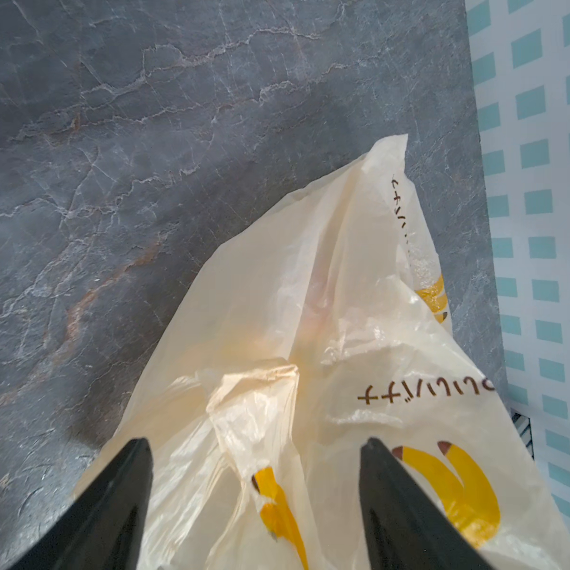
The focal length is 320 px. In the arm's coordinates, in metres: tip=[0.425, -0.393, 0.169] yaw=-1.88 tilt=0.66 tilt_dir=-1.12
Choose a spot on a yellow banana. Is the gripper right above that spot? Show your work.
Yellow banana: pixel (467, 499)
Where the gripper would land: (142, 348)
Error right in the image ≈ 0.111 m
Error up in the image ≈ -0.045 m
Image right, in the arm's axes = (cos(yaw), sin(yaw)) = (cos(-1.88), sin(-1.88)) = (-0.304, -0.953)
Image up, in the arm's axes = (-sin(yaw), cos(yaw)) = (0.953, -0.304)
Move = error right × image right + error up × image up = 0.111 × (-0.304, -0.953) + (-0.045) × (0.953, -0.304) = (-0.077, -0.092) m
Target = tip + move = (0.425, -0.393) + (-0.077, -0.092) = (0.348, -0.485) m
Length of the move = √((-0.077)² + (-0.092)²) = 0.120 m
Lined up (within 0.02 m)? 0.120 ≥ 0.02, so no
